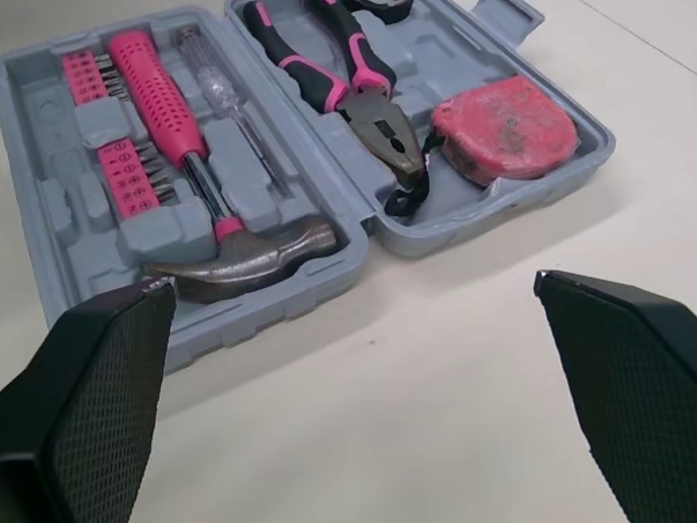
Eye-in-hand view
Q: would the tape measure at pixel <505, 133> be more than 100 millimeters across
Return a boolean.
A: False
Q: What distance separates the tape measure at pixel <505, 133> from the camera?
A: About 242 millimeters.
Q: Estimate how far the pliers at pixel <376, 122> lies from the pale table at pixel <412, 429> in the physical scene.
A: About 141 millimeters.
Q: What's nearer the camera in this picture, the pliers at pixel <376, 122> or the pale table at pixel <412, 429>?
A: The pale table.
